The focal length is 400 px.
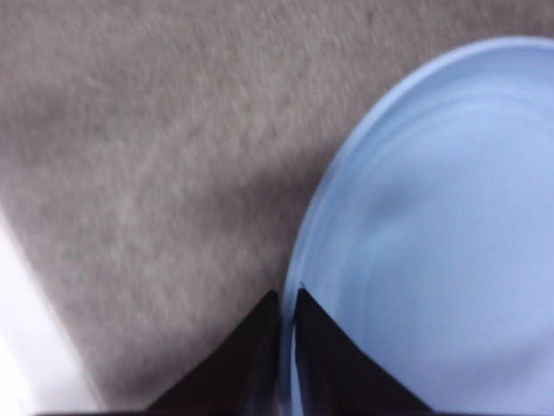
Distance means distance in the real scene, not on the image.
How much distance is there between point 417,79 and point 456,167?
0.04m

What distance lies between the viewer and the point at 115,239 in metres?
0.13

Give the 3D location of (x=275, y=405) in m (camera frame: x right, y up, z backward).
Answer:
(0.000, -0.057, -0.116)

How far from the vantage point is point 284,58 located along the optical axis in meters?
0.14

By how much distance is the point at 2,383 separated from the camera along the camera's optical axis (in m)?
0.13

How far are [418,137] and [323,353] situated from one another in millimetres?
100

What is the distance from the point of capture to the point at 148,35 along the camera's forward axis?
133 millimetres

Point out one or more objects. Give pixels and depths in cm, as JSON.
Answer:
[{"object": "light blue plate", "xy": [438, 246], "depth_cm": 15.8}]

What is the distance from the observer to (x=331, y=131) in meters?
0.15

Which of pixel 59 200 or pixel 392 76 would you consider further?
pixel 392 76

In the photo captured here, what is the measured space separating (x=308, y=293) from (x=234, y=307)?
0.04 metres

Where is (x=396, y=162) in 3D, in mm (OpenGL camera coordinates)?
(45, 17, -151)

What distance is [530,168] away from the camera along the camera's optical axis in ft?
0.54

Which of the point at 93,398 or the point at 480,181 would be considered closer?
the point at 93,398

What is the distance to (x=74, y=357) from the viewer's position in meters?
0.13

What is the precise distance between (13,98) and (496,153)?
0.17 m

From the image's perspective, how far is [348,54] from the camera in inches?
5.82
